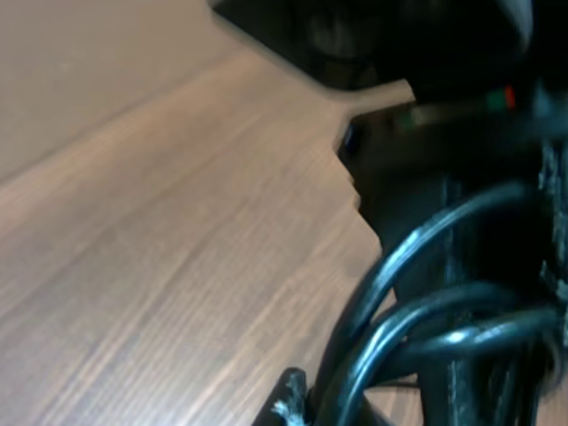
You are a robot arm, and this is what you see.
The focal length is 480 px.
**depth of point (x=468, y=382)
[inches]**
Looks like 3.5in.

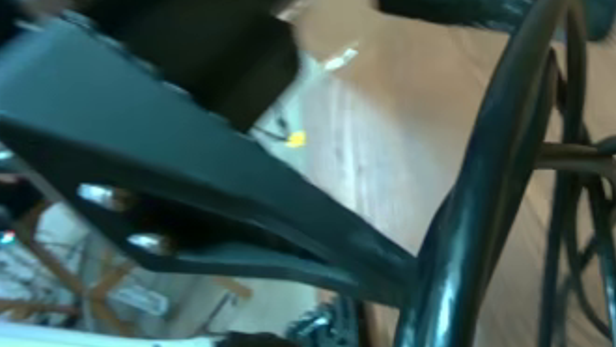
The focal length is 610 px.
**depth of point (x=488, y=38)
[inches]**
Looks like 27.5in.

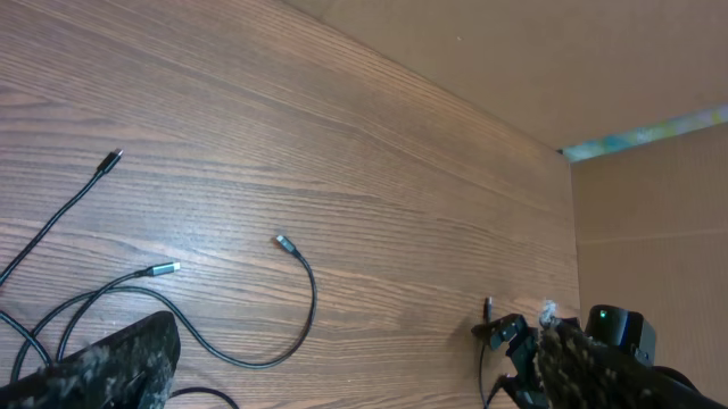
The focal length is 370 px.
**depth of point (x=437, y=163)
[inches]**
Looks like 26.1in.

